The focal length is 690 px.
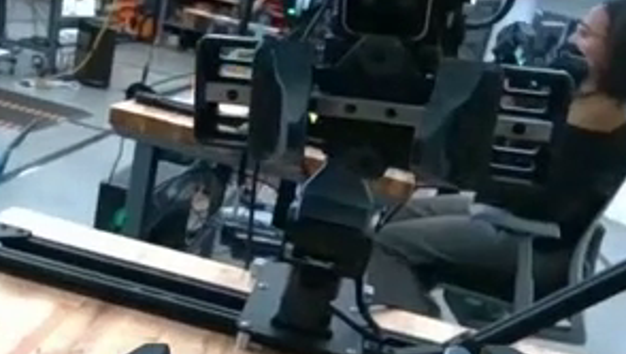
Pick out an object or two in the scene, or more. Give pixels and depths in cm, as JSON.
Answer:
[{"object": "person", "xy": [590, 105], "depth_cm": 165.8}]

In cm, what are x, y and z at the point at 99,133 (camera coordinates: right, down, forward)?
(-139.1, -27.8, 446.1)

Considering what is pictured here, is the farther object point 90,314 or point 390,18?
point 90,314

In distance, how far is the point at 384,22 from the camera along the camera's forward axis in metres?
0.377

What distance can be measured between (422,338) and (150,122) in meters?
1.173

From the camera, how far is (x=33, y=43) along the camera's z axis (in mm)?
5241

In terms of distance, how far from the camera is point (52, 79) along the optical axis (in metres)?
5.305

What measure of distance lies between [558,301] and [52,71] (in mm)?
5141

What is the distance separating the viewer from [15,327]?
2.031 ft

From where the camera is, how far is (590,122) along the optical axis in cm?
165.9

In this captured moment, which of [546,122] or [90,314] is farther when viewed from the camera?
[90,314]

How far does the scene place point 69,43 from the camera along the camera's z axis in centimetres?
523.9

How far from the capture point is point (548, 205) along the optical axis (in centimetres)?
173.9

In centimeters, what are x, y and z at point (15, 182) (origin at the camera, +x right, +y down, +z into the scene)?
(-148.2, 2.7, 337.4)

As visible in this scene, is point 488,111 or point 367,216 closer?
point 488,111

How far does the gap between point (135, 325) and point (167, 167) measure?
152.3 cm

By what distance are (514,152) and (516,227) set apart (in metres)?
1.428

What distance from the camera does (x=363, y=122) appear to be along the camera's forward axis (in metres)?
0.369
